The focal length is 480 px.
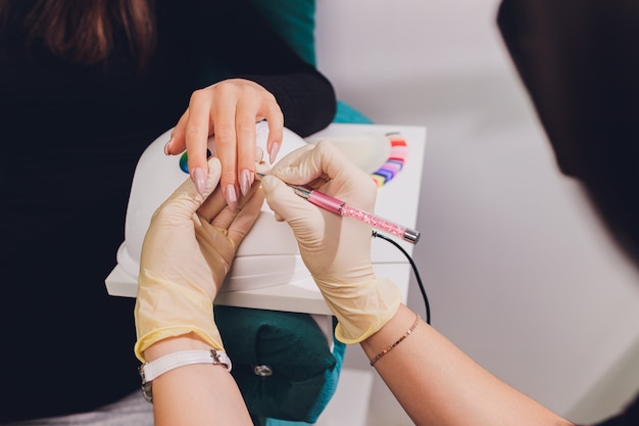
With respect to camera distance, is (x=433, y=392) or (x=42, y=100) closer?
(x=433, y=392)

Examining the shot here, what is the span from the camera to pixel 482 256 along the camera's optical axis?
1039mm

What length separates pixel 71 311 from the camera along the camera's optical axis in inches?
25.4

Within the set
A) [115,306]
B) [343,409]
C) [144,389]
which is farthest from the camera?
[343,409]

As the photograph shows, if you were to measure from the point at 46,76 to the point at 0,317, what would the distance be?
0.36 m

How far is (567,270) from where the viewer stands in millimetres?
981

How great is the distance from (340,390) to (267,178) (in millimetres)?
733

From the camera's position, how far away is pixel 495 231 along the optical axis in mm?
1002

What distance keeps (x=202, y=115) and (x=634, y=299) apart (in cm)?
89

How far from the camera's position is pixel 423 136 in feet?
2.70

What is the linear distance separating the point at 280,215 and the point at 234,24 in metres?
0.42

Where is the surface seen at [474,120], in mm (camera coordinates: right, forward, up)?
(301, 932, 181)

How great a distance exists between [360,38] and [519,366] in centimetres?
80

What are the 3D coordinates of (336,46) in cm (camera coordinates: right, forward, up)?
(3, 94, 33)

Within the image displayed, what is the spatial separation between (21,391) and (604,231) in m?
0.96

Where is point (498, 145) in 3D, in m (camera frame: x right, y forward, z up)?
(0.35, 0.93, 0.13)

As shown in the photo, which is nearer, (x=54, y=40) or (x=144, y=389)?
(x=144, y=389)

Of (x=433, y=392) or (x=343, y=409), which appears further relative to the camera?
(x=343, y=409)

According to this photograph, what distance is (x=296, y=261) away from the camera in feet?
1.76

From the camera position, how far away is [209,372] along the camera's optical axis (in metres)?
0.48

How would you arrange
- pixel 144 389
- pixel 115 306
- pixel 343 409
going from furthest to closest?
pixel 343 409 > pixel 115 306 > pixel 144 389

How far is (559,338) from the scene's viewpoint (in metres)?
1.04

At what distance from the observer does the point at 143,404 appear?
26.3 inches
